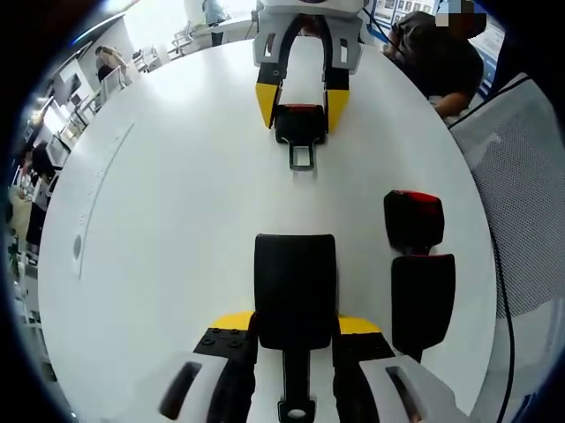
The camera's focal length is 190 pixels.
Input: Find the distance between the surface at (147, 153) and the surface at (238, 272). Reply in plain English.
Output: As the crow flies, the surface at (147, 153) to the surface at (238, 272) is 19.3 cm.
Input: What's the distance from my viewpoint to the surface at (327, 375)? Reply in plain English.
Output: The surface at (327, 375) sits 10.1 cm from the camera.
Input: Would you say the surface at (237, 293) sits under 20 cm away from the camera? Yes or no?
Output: Yes
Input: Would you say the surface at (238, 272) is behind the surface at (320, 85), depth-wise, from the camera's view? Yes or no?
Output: No
